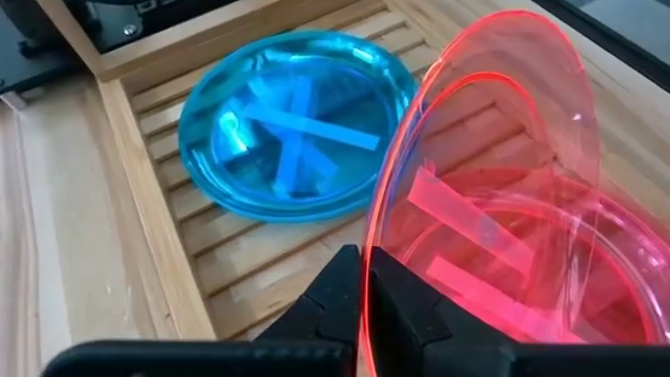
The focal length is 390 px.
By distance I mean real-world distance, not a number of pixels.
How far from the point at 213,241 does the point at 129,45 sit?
184 mm

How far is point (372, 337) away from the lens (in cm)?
8.9

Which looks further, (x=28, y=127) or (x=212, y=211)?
(x=28, y=127)

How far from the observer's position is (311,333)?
6.0 cm

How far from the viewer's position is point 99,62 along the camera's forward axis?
291mm

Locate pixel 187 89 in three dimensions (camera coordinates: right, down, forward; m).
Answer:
(-0.116, -0.078, 0.306)

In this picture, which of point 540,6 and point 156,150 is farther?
point 540,6

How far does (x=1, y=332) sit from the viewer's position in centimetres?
21.6

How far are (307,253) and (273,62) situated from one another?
152 millimetres

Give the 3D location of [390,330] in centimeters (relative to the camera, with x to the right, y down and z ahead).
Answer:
(1.1, 2.7, 7.5)

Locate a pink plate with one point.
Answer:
(491, 205)

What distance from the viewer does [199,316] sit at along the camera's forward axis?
197 mm

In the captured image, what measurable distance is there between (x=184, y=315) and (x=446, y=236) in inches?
5.40

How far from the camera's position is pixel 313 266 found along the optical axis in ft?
0.732

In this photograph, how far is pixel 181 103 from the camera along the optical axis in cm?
29.8

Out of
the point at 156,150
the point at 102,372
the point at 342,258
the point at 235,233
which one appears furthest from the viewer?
the point at 156,150

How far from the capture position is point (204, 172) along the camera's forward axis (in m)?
0.250

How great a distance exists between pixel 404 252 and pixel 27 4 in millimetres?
334
